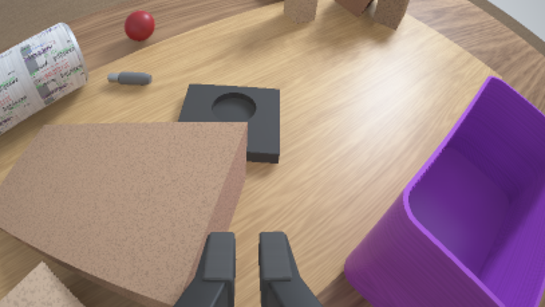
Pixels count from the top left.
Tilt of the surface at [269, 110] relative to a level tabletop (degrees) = 0
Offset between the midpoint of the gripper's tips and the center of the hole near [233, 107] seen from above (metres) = 0.136
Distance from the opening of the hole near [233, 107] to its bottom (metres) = 0.006
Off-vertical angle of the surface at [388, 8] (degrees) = 0
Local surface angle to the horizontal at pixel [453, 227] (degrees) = 0
